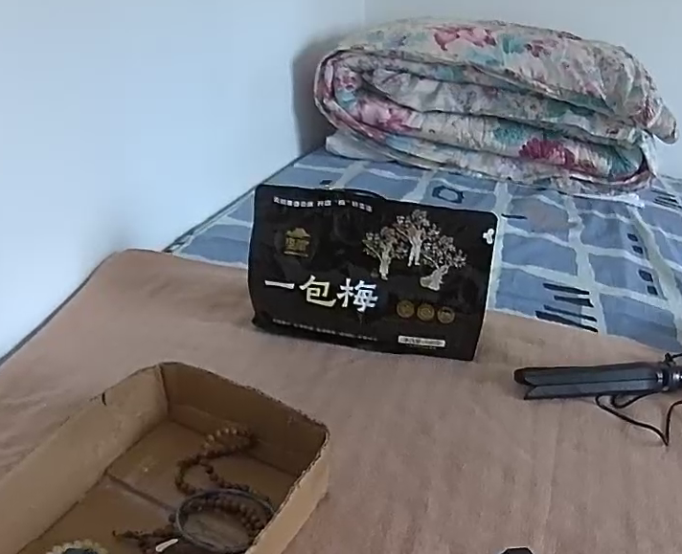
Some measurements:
the surface at [303, 36] depth value ... 1216 millimetres
the black snack bag at [372, 284]/the surface at [438, 90] farther from lens ... the surface at [438, 90]
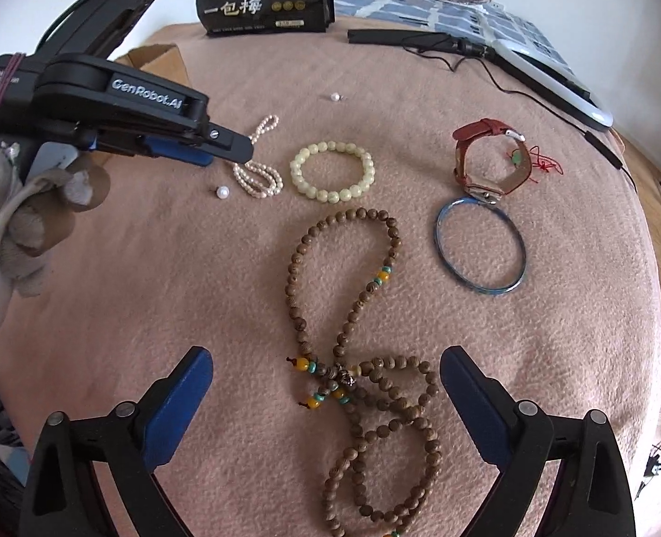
the red-strap watch at [490, 158] depth value ... 201 millimetres
the earring at [223, 191]/the surface at [319, 284] farther from lens ... the earring at [223, 191]
